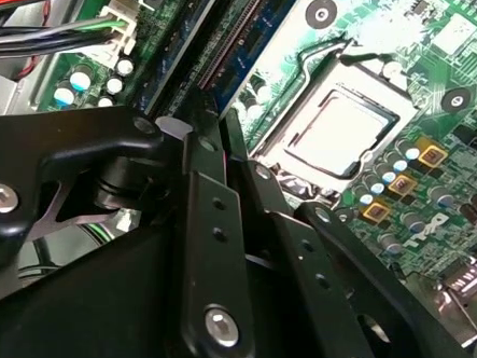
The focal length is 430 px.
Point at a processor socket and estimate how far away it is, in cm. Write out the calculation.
Pixel: (351, 112)
Opposite edges: (302, 178), (377, 76)
Size in pixels = √((377 − 302)² + (178 − 76)²) = 127 px
Actual size ≈ 5.4 cm
Depth = focal length × actual size ÷ size in pixels = 430 × 5.4 ÷ 127 = 18.3 cm
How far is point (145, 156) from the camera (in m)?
0.114
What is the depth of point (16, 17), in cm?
17.1
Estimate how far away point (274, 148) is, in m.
0.186
